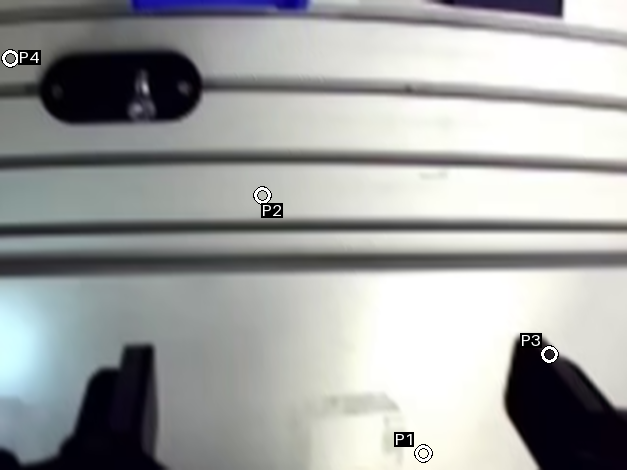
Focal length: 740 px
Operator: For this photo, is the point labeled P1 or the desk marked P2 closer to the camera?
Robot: The desk marked P2
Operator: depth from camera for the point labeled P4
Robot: About 0.440 m
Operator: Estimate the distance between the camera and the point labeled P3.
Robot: About 0.159 m
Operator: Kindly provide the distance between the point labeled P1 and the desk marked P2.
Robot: About 0.274 m
